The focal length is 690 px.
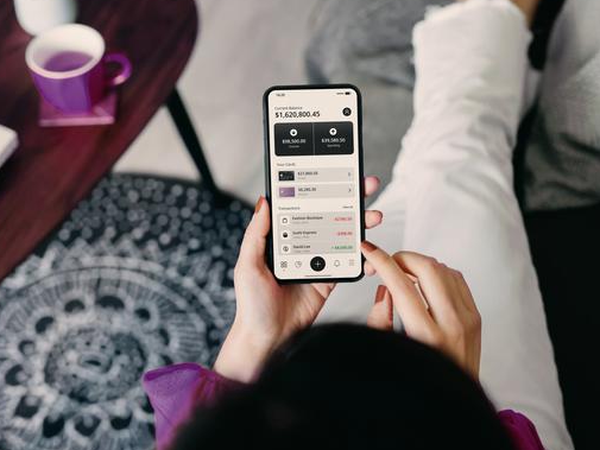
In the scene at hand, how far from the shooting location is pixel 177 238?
142 centimetres

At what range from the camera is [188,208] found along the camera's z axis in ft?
4.79

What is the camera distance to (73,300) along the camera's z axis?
4.38 feet

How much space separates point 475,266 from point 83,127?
578 millimetres

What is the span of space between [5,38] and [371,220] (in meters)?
0.69

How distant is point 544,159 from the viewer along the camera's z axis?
38.3 inches

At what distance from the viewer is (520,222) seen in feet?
2.80

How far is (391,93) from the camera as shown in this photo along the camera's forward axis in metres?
1.10

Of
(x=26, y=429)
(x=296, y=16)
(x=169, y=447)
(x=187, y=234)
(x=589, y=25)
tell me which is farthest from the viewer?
(x=296, y=16)

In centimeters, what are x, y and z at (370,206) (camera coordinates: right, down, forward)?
(11, -3, 105)

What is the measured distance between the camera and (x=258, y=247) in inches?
27.1

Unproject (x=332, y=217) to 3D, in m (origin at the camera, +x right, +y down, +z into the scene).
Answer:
(0.03, -0.01, 0.72)

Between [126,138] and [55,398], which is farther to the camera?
[55,398]

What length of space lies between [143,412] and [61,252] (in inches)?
14.9

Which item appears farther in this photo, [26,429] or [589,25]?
[26,429]

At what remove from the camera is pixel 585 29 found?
967 millimetres

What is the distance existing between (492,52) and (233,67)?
88 cm

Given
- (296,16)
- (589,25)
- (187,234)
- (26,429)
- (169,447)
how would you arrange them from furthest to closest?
(296,16) > (187,234) > (26,429) > (589,25) > (169,447)

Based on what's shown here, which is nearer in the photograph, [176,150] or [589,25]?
[589,25]

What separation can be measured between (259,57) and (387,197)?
0.91 m

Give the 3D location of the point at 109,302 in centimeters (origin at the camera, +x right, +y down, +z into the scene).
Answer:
(-37, 15, 134)

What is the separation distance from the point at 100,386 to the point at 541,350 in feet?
2.68

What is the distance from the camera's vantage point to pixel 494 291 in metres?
0.77
